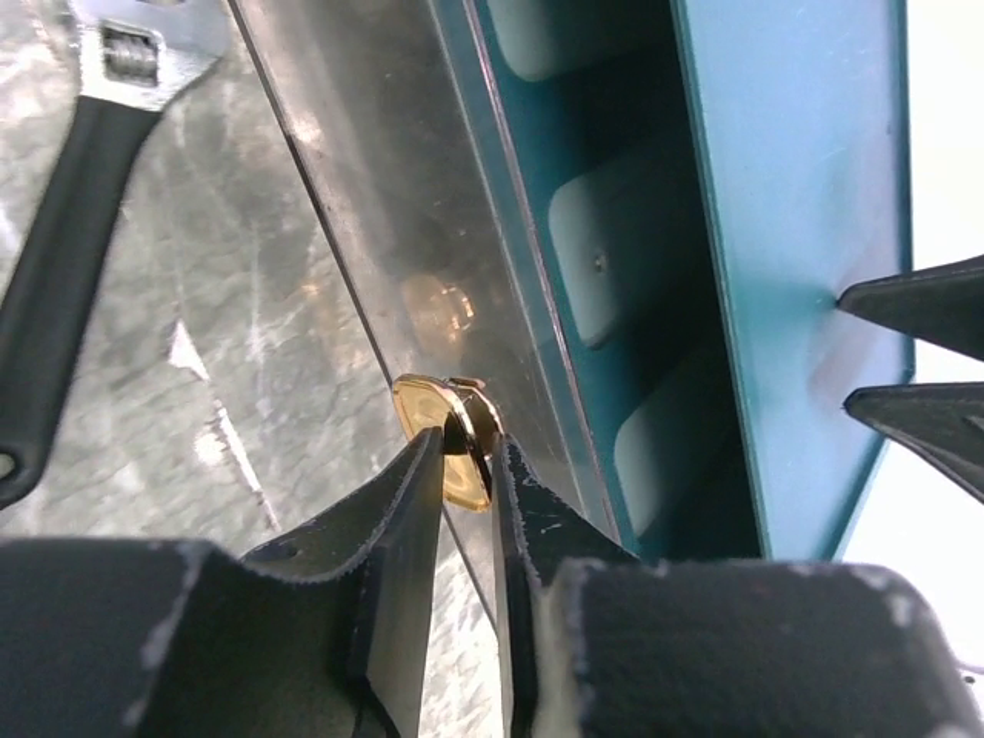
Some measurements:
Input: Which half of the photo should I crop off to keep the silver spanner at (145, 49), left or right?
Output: right
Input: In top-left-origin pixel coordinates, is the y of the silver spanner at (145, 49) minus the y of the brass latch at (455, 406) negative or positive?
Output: negative
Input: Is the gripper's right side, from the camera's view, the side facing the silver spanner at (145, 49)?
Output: no
